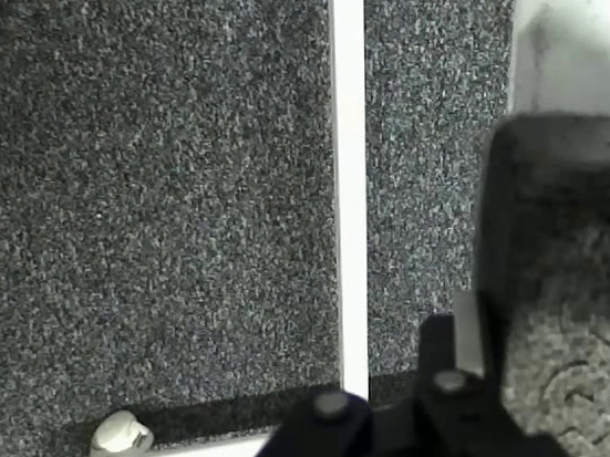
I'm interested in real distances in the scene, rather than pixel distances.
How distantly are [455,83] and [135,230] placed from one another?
1.468 feet

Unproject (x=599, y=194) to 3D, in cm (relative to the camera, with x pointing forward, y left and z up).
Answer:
(12.4, -5.1, 0.6)

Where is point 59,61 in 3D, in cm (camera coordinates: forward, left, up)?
(91.2, 26.4, 18.5)

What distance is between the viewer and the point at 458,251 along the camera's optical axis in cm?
108.4

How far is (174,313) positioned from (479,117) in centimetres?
48.8

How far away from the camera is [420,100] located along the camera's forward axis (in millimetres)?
980

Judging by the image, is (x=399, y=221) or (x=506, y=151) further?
(x=399, y=221)

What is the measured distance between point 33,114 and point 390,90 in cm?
41.2

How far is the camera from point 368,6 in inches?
36.34

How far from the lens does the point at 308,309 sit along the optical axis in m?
1.091

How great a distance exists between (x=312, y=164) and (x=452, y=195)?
20.1 centimetres

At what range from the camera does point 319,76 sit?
0.954m

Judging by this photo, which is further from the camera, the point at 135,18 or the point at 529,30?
the point at 135,18

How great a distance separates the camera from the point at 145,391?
1111 mm

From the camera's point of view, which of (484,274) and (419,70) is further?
(419,70)

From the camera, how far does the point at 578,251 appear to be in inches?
5.06

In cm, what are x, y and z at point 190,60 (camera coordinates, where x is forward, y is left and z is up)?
(92.8, 12.7, 19.5)

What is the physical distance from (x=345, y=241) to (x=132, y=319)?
1.132 ft

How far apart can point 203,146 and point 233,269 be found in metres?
0.175

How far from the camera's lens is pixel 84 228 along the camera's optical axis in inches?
39.28

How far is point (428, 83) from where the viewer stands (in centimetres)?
97.3
